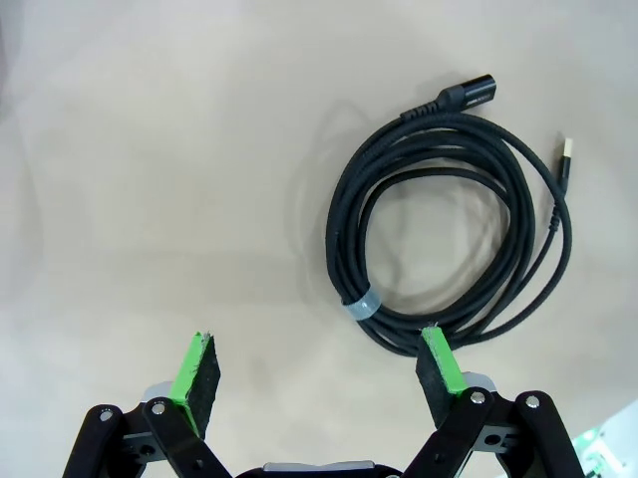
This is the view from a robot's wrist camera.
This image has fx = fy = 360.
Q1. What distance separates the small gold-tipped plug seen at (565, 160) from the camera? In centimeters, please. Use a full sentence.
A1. The estimated depth of the small gold-tipped plug seen at (565, 160) from the camera is 17.9 cm.

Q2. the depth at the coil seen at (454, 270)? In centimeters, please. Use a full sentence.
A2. Along the camera's viewing axis, the coil seen at (454, 270) is 19.6 cm out.

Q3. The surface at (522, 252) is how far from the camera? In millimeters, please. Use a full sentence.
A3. Measured from the camera, the surface at (522, 252) is 187 mm away.

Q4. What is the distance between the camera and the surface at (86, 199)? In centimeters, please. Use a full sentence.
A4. From the lens, the surface at (86, 199) is about 17.7 cm away.

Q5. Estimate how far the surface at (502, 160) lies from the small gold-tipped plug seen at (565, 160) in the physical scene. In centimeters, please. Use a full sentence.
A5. Going straight from the small gold-tipped plug seen at (565, 160) to the surface at (502, 160) covers 5.2 cm.

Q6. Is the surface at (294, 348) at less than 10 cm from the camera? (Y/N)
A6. N

